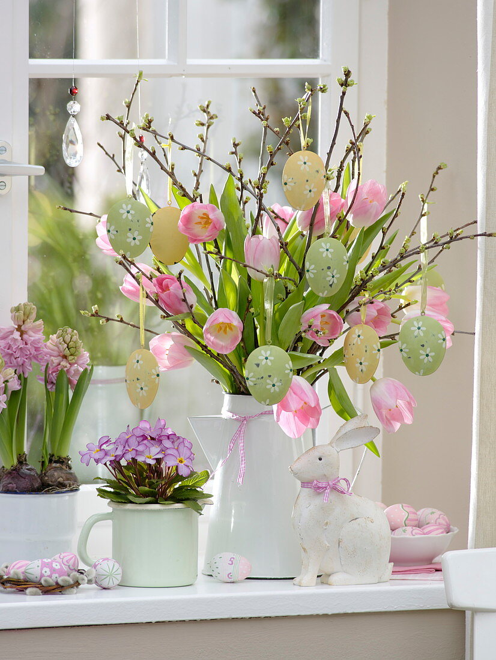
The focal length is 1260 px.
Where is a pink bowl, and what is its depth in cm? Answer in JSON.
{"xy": [419, 548], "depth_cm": 152.8}
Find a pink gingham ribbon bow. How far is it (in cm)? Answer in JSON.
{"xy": [240, 439], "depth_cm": 148.3}
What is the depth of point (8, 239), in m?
1.706
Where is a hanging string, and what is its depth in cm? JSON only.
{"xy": [424, 261], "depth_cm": 143.8}
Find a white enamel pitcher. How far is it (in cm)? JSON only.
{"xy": [257, 492], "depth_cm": 147.7}
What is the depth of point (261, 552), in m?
1.465
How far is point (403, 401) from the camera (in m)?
1.470
